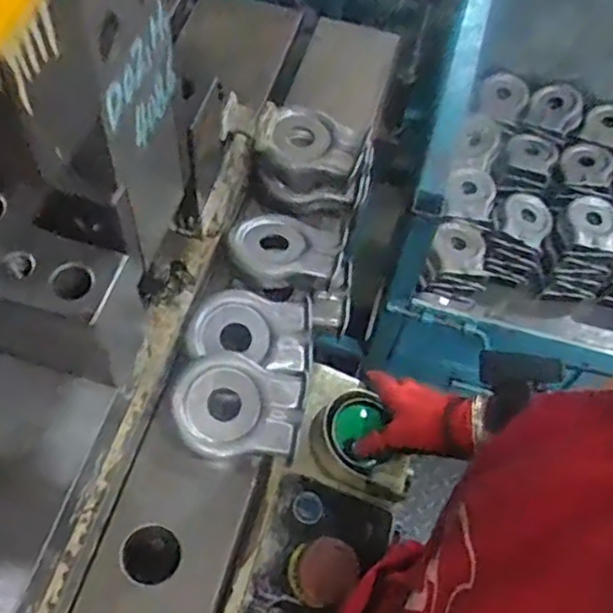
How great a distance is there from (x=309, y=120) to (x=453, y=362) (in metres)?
0.524

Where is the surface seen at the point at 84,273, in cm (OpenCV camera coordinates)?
(-14.6, -2.2, 43.1)

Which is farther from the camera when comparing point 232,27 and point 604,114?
point 604,114

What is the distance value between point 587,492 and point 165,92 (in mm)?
344

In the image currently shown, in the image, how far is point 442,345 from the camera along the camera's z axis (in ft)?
3.566

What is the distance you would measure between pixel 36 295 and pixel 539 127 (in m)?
1.012

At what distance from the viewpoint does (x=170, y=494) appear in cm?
59.1

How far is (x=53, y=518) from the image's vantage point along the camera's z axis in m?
0.455

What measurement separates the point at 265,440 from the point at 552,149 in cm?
84.9

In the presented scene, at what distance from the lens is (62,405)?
0.479m

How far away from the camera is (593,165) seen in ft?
3.831

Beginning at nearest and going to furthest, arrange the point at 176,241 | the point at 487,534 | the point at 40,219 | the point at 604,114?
the point at 487,534, the point at 40,219, the point at 176,241, the point at 604,114

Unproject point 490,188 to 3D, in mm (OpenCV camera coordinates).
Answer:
(315, -201, 1172)

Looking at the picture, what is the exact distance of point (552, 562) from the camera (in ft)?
0.836

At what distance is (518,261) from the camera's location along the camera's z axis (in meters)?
1.140

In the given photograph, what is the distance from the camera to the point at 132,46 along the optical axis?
1.215 feet

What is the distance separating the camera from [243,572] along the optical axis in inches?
22.22

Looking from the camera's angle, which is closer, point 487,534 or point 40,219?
point 487,534

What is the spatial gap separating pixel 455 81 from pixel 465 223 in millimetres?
225

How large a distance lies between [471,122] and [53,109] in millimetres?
951

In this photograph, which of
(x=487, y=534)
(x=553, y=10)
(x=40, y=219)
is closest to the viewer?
(x=487, y=534)

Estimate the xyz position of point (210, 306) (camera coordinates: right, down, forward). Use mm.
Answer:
(-93, 1, 641)

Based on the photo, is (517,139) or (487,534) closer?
(487,534)
